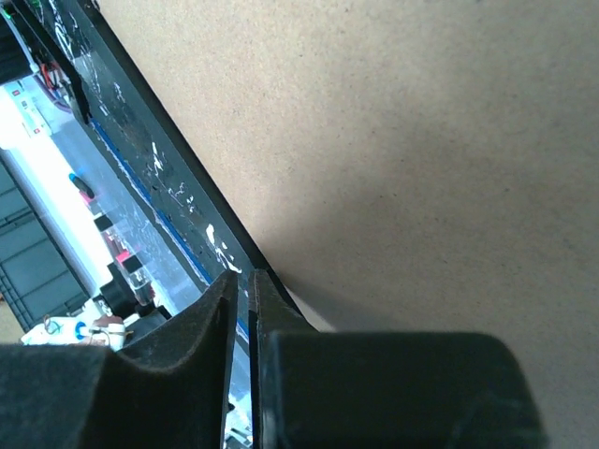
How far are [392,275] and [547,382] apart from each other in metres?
0.035

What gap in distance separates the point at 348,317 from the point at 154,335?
0.216ft

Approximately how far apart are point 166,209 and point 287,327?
272mm

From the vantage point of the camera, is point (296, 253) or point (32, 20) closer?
point (296, 253)

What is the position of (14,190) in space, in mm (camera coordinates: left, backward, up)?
(1676, -2229, 202)

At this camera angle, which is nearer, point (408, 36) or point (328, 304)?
point (408, 36)

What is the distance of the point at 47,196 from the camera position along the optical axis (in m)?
2.074

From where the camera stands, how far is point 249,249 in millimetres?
161

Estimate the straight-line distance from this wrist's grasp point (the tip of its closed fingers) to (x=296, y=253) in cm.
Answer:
2.8

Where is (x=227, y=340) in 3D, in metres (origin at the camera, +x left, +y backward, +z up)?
(0.022, -0.121, -0.035)

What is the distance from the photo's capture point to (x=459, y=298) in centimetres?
8.5

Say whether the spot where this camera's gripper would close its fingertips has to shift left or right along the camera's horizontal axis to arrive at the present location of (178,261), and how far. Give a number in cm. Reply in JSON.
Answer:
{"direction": "left", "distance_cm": 9.9}

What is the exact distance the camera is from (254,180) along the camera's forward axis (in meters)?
0.126

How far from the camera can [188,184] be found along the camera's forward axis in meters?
0.240

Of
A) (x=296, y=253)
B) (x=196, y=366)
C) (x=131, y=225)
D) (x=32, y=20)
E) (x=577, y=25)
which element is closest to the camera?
(x=577, y=25)

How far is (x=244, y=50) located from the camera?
0.094 m

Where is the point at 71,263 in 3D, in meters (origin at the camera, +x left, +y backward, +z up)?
(1.243, -2.098, -0.212)

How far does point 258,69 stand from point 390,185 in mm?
41

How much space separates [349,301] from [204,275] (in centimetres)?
24.6

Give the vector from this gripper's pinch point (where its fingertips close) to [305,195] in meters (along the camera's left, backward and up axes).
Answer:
(-0.023, 0.040, 0.027)

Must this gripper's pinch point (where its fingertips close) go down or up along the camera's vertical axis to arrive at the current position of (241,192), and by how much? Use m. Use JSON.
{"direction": "up", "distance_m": 0.030}

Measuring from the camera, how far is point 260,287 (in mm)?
119

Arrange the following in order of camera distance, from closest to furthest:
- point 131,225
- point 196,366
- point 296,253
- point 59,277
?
point 196,366 < point 296,253 < point 131,225 < point 59,277

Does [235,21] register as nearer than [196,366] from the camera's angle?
No

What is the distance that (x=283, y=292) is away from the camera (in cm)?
15.6

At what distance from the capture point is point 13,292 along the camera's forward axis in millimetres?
1991
